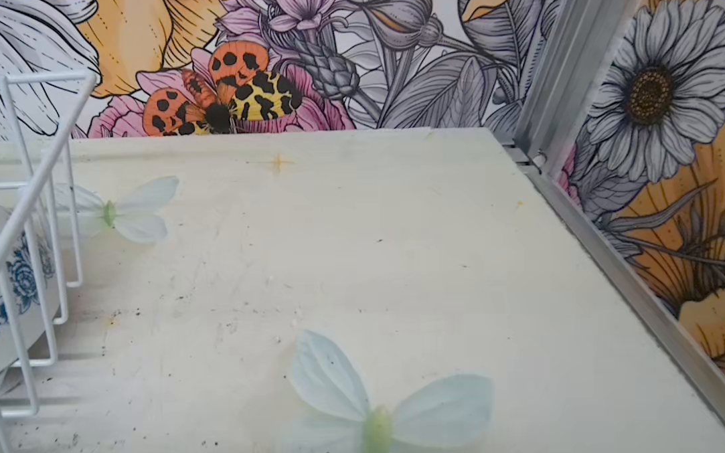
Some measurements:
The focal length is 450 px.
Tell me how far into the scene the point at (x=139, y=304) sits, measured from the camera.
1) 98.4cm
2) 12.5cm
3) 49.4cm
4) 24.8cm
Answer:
4) 24.8cm
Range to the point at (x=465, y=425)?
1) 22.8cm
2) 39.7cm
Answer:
1) 22.8cm
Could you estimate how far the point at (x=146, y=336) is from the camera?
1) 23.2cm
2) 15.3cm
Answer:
1) 23.2cm
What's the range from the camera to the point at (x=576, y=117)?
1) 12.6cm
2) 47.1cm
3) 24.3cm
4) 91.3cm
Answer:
2) 47.1cm
